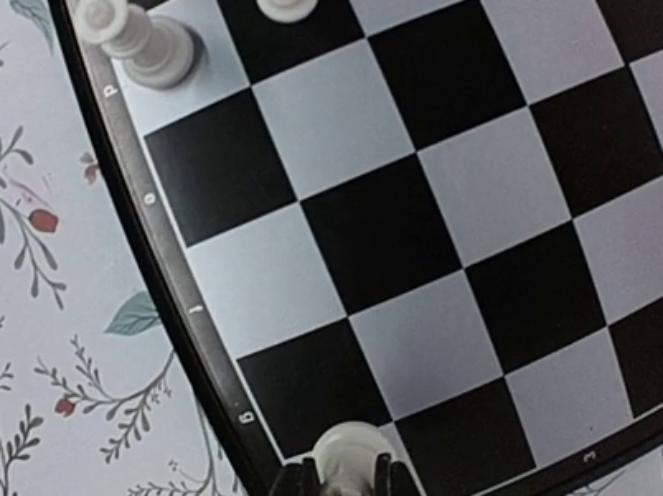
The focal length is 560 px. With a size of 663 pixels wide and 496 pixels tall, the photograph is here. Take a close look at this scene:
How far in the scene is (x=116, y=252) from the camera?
0.16 meters

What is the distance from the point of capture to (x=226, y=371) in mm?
145

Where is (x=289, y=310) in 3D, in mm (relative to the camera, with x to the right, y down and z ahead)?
(-11, 16, 142)

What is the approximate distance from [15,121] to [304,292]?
108mm

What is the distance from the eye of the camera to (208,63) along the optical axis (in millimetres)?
136

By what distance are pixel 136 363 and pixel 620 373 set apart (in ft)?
0.46

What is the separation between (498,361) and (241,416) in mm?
69

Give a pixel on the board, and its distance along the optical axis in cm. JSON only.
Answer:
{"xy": [465, 137], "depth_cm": 13.5}

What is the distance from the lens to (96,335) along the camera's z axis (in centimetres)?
16.3

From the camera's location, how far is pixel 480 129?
0.14 metres

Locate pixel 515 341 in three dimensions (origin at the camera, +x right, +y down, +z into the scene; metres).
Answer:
(0.048, 0.025, 0.140)

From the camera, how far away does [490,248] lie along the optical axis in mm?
138

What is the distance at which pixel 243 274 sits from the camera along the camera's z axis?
5.56 inches

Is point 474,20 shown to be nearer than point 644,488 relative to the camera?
Yes

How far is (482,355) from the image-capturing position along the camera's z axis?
0.14m

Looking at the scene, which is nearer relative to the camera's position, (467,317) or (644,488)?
(467,317)

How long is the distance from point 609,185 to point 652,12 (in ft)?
0.17
